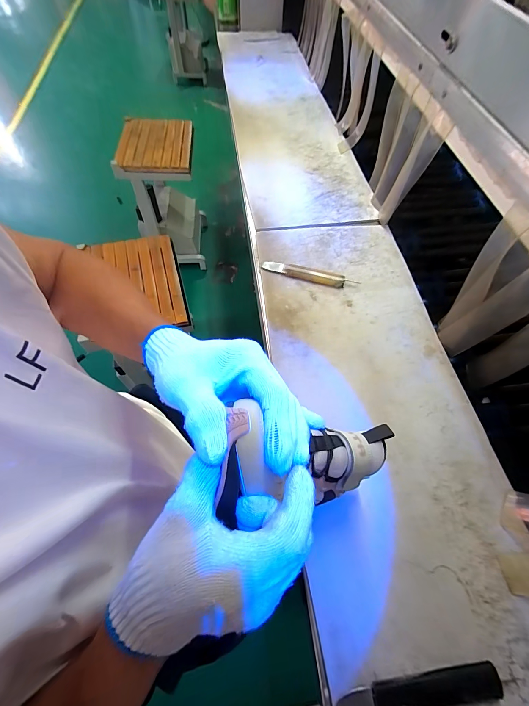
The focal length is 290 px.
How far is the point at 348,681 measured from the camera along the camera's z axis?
286mm

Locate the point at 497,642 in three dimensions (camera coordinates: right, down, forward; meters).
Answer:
(0.261, 0.324, 0.307)

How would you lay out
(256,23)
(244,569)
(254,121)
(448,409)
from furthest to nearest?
(256,23), (254,121), (448,409), (244,569)

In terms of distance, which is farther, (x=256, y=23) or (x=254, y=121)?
(x=256, y=23)

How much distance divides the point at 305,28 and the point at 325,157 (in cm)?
87.7

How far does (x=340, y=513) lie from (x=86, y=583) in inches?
10.92

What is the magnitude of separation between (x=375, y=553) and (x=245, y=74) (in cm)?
144.7

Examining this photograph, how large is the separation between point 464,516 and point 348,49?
1146 mm

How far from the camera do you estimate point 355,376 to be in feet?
1.554

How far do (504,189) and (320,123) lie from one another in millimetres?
733

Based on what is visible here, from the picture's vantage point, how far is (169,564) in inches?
7.16

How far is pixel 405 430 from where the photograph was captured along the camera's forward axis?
0.426 metres

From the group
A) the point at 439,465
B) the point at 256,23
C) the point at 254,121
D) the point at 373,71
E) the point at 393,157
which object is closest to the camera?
the point at 439,465

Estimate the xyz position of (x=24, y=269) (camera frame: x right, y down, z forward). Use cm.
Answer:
(-23.0, -7.9, 29.6)

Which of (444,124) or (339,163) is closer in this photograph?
(444,124)

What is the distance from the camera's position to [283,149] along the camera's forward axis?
0.830 meters

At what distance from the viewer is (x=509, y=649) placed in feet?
0.995

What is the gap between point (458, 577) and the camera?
33.6cm

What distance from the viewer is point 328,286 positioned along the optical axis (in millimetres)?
568

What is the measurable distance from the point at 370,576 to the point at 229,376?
0.309 metres

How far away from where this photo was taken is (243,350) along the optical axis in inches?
9.77

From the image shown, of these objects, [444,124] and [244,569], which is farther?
[444,124]

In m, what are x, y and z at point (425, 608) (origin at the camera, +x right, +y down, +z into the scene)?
(0.188, 0.298, 0.324)
